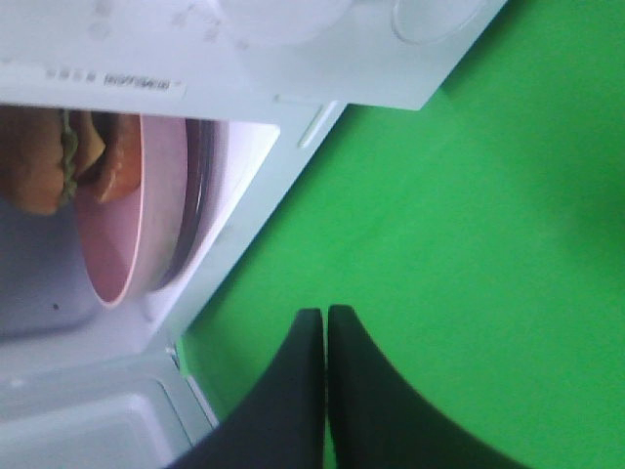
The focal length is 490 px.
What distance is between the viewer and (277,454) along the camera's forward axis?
6.1 centimetres

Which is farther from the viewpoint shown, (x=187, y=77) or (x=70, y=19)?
(x=187, y=77)

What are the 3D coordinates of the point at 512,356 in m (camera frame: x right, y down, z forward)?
(0.076, 0.053, 0.187)

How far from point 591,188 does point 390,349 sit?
114 millimetres

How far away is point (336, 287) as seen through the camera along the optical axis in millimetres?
264

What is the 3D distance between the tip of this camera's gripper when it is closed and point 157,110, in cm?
8.8

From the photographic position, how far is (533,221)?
7.19 inches

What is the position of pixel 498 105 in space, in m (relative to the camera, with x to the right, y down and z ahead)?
(0.074, -0.044, 0.195)

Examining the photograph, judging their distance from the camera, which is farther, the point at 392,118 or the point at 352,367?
the point at 392,118

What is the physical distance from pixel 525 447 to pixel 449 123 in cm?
13.1

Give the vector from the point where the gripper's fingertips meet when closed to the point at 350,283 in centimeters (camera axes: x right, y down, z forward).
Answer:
(1.9, 0.4, 13.6)

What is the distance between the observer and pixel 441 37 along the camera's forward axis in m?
0.16

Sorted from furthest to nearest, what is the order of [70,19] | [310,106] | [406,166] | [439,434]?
[406,166]
[310,106]
[70,19]
[439,434]

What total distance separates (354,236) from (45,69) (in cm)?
16.3

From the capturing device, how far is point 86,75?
0.14 m

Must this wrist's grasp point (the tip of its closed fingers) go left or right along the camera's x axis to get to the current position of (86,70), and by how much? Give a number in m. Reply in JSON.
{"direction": "left", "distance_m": 0.061}

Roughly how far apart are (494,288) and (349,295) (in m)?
0.08

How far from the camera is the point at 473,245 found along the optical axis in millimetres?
202

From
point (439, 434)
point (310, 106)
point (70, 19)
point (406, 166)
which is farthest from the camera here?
point (406, 166)

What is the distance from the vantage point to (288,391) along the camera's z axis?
78mm

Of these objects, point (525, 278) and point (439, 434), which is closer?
point (439, 434)

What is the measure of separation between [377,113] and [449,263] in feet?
0.27

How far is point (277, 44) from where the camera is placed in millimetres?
144

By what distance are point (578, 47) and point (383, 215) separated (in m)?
0.11

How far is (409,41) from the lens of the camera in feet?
0.52

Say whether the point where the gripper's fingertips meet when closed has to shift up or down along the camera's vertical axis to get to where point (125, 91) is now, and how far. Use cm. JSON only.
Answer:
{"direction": "up", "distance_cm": 6.8}

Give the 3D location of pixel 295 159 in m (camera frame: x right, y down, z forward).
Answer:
(-0.007, -0.024, 0.206)
